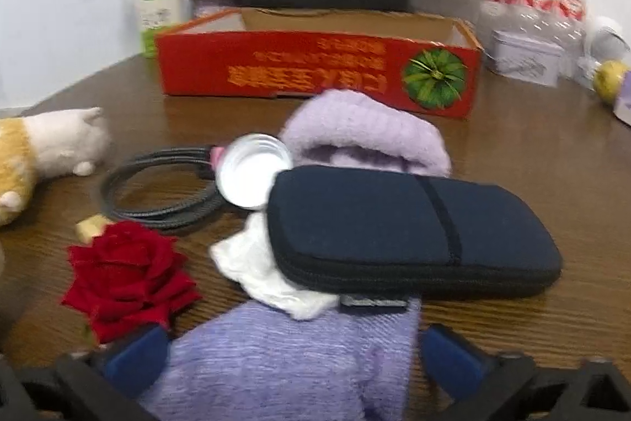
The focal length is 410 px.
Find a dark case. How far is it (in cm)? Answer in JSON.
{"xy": [348, 230], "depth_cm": 16.0}
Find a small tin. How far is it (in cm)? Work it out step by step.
Location: (250, 163)
Opposite edges: (228, 201), (272, 137)
Size in the image = sqrt((272 - 228)**2 + (201 - 137)**2) = 78 px
True size ~ 4.4 cm
Depth = focal length * true size / size in the image = 410 * 4.4 / 78 = 23.1 cm
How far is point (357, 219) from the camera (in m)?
0.165
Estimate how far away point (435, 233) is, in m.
0.162
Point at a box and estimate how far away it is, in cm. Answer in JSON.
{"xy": [412, 61], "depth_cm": 33.3}
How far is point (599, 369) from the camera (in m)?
0.072
